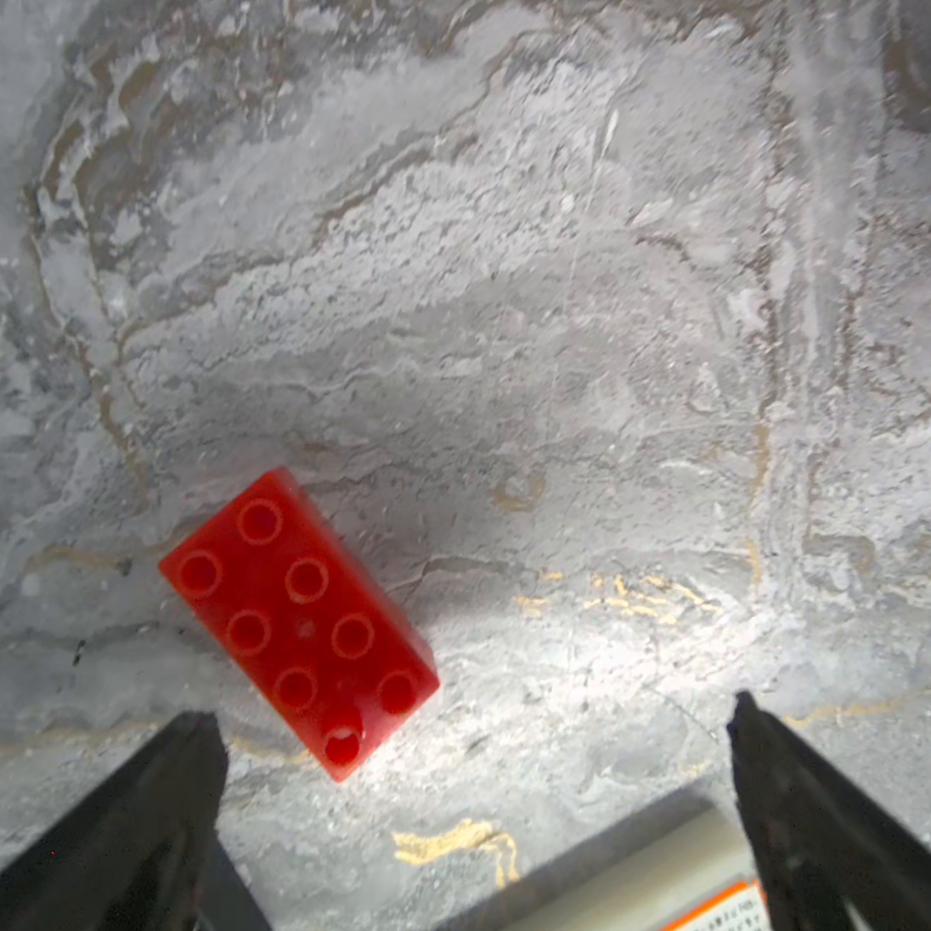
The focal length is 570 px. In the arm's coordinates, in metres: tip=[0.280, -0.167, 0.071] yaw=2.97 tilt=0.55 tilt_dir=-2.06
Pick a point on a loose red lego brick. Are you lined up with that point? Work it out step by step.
Loose red lego brick: at (297, 622)
Spot straight below the gripper: (437, 635)
Gap right in the image ≈ -0.034 m
Gap up in the image ≈ 0.010 m
Image right, in the arm's axes = (cos(yaw), sin(yaw)) = (cos(2.97), sin(2.97)) = (-0.985, 0.171)
Image up, in the arm's axes = (-sin(yaw), cos(yaw)) = (-0.171, -0.985)
Move = gap right × image right + gap up × image up = -0.034 × (-0.985, 0.171) + 0.010 × (-0.171, -0.985) = (0.032, -0.016) m
New position = tip + move = (0.280, -0.167) + (0.032, -0.016) = (0.312, -0.183) m
Distance to move = √(0.032² + (-0.016)²) = 0.036 m
Lined up (within 0.02 m)? 0.036 ≥ 0.02, so no
